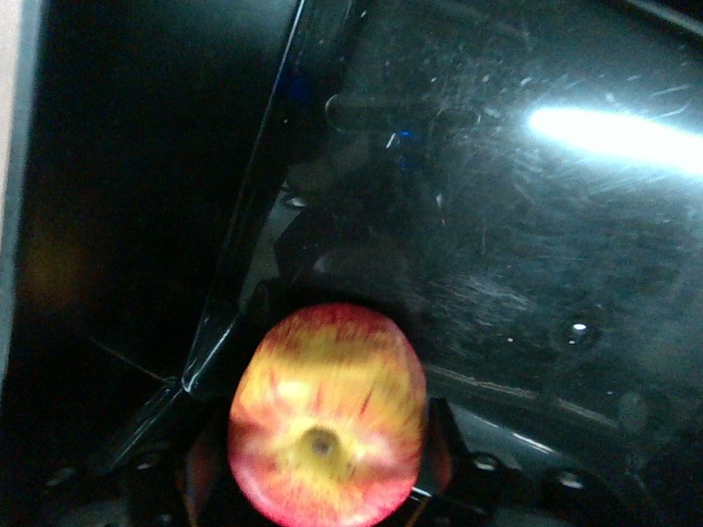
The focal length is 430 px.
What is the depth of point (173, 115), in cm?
10.6
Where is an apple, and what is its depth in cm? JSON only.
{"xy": [325, 434], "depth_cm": 13.0}
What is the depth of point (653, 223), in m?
0.155
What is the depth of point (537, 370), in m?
0.181
